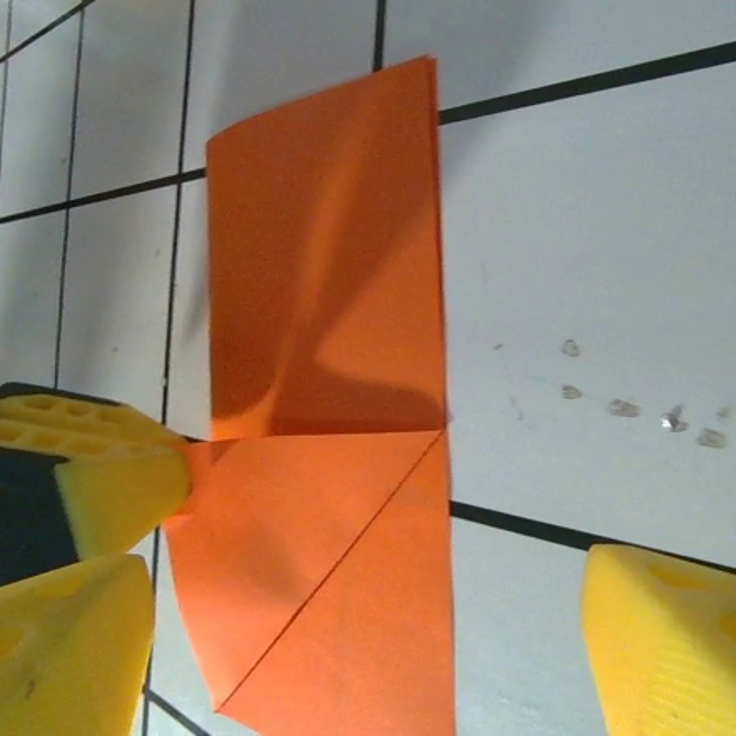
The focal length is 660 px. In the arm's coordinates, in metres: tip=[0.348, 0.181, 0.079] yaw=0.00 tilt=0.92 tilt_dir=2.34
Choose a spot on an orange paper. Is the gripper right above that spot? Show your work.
Orange paper: at (309, 534)
Where the gripper would land: (572, 531)
Offset right in the image ≈ -0.078 m
Offset up in the image ≈ -0.007 m
Image right, in the arm's axes = (cos(yaw), sin(yaw)) = (cos(0.00), sin(0.00)) = (1.000, 0.000)
Image up, in the arm's axes = (-sin(yaw), cos(yaw)) = (0.000, 1.000)
Move = offset right × image right + offset up × image up = -0.078 × (1.000, 0.000) + (-0.007) × (0.000, 1.000) = (-0.078, -0.007) m
Goal = tip + move = (0.348, 0.181) + (-0.078, -0.007) = (0.270, 0.174) m
Length of the move = √((-0.078)² + (-0.007)²) = 0.078 m
Lined up (within 0.02 m)? 0.078 ≥ 0.02, so no
